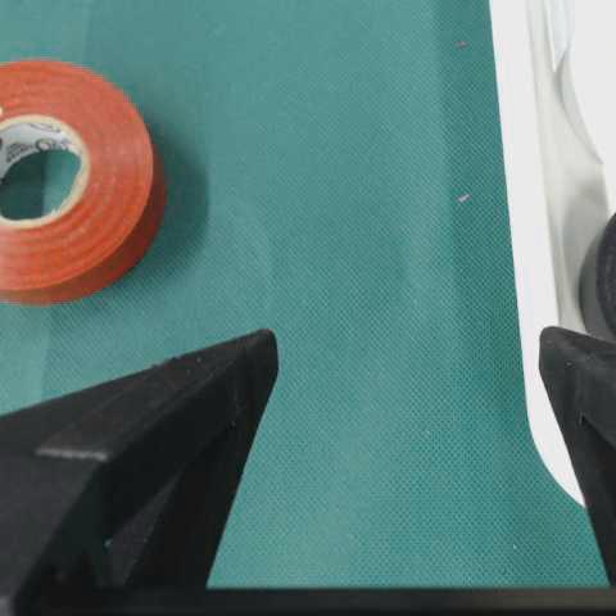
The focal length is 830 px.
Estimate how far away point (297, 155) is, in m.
0.275
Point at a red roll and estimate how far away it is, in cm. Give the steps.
Pixel: (69, 253)
Opposite edges: (82, 68), (82, 295)
Size in the image = 295 - 68 = 227 px
True size ≈ 7.0 cm
Distance = focal length * true size / size in the image = 830 * 7.0 / 227 = 25.6 cm
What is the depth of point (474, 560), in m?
0.246
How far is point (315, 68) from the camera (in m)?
0.283
